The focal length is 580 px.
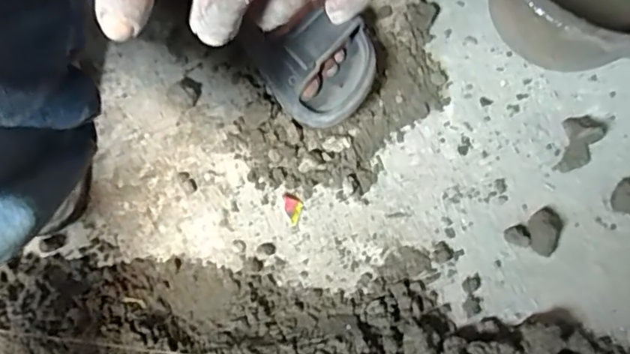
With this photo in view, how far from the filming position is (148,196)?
1.924ft

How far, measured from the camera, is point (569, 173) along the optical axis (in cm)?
58.7

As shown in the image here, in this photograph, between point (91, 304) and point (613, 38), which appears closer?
point (613, 38)

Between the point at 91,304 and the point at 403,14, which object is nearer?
the point at 91,304

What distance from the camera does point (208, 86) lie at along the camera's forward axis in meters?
0.620

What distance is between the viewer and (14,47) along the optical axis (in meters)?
0.254

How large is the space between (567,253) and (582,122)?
13.4cm

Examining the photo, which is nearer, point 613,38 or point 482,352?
point 613,38

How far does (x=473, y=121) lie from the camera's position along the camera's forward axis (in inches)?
23.71

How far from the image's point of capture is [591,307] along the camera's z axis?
1.819 ft

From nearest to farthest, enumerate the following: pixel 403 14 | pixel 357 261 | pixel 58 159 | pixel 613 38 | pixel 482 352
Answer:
1. pixel 58 159
2. pixel 613 38
3. pixel 482 352
4. pixel 357 261
5. pixel 403 14

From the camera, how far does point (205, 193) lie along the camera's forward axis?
0.588m

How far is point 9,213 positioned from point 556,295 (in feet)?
1.590

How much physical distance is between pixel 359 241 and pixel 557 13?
0.882 ft

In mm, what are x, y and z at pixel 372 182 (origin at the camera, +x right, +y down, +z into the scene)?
(58, 6, 586)

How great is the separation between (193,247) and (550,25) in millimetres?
379

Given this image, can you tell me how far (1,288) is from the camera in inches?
21.13

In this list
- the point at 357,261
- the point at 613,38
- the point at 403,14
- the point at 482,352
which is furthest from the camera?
the point at 403,14

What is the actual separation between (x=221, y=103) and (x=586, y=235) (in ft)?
1.292

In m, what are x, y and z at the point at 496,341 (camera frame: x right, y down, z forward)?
(0.163, 0.148, 0.520)

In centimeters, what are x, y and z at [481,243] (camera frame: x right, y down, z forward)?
(16.5, 6.6, 57.3)

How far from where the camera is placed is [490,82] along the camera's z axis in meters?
0.611

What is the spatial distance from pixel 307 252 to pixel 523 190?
0.227m
